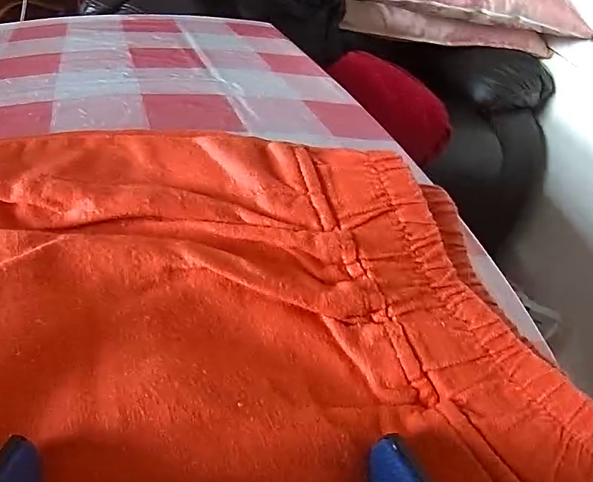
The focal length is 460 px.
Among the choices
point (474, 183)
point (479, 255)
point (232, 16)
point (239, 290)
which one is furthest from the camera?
point (474, 183)

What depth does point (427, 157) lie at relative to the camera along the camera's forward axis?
0.681 m

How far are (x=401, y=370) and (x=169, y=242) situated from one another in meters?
0.084

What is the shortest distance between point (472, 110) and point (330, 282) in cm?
79.6

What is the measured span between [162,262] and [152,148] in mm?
57

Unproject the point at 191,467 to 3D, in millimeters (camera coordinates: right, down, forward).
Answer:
(-24, 54, 98)

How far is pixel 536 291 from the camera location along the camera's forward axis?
0.906m

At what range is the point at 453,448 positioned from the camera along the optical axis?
0.112m

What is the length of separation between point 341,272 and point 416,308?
0.028 meters

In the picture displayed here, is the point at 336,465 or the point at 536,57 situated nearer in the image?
the point at 336,465

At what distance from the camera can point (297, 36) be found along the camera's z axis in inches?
25.01

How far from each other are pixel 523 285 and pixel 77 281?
99.9 centimetres

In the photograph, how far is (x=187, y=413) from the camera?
0.108 meters

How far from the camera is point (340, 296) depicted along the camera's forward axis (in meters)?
0.143

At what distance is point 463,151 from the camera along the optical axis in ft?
2.486

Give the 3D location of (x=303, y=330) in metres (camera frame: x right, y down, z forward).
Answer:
(0.002, 0.027, 0.139)

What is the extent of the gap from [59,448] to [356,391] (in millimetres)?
83

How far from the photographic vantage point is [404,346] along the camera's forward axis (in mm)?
136

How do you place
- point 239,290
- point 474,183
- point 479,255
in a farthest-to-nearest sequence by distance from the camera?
point 474,183, point 479,255, point 239,290

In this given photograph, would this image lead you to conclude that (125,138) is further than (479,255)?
No

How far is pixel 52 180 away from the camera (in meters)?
0.154

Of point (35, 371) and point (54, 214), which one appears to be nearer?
point (35, 371)

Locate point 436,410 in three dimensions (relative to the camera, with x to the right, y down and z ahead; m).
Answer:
(0.042, 0.046, 0.121)
